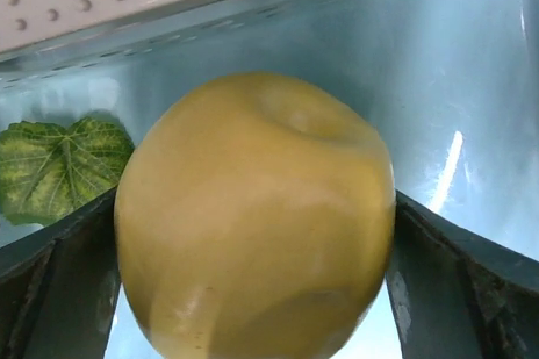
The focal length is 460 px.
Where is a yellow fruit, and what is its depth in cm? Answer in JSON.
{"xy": [263, 198], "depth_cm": 9.4}
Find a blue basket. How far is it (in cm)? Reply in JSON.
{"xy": [479, 72], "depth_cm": 14.3}
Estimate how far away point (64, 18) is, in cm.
7.4
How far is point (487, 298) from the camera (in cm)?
7.8
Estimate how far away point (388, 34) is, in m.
0.14
